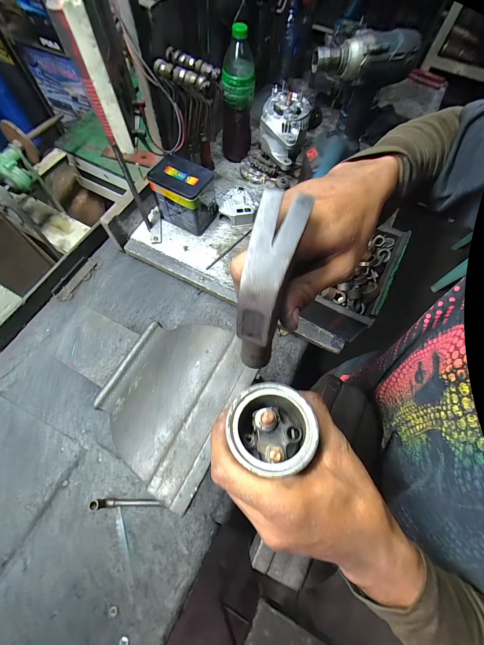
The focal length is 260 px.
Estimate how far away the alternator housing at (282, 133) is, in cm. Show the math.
Edge pixels: (302, 94), (281, 169)
Real size ≈ 20.6 cm
Size in pixels = sqrt((302 - 281)^2 + (169 - 94)^2) = 78 px
Depth = focal length * real size / size in pixels = 260 * 20.6 / 78 = 68.7 cm
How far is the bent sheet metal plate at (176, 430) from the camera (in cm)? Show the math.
Edge pixels: (208, 324), (115, 504)
Real size ≈ 25.3 cm
Size in pixels = sqrt((208 - 115)^2 + (504 - 324)^2) = 203 px
Depth = focal length * real size / size in pixels = 260 * 25.3 / 203 = 32.4 cm
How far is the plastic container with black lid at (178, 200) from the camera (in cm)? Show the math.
Edge pixels: (182, 157), (182, 229)
Real size ≈ 17.2 cm
Size in pixels = 229 - 157 = 72 px
Depth = focal length * real size / size in pixels = 260 * 17.2 / 72 = 62.1 cm
